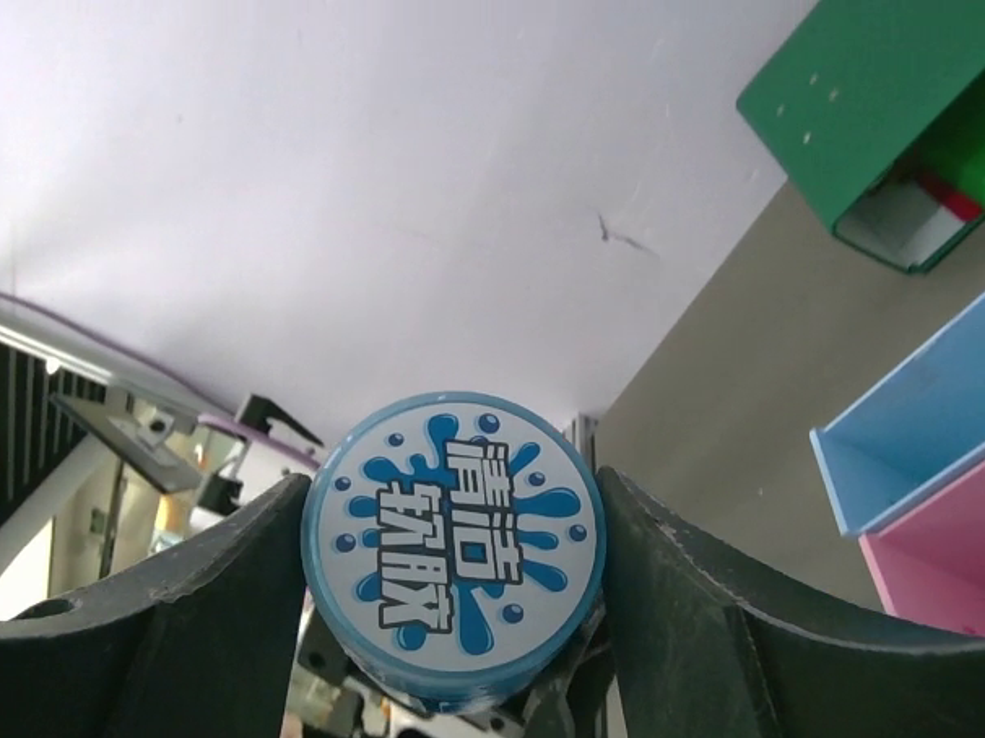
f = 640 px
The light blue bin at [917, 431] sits 300 mm from the gripper's fingertips.
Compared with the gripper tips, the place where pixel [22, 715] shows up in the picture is lower.
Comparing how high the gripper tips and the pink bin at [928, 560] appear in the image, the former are higher.
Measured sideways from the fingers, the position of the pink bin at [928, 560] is 211 mm to the right.
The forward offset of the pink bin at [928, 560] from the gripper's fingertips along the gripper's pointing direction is 45 mm.
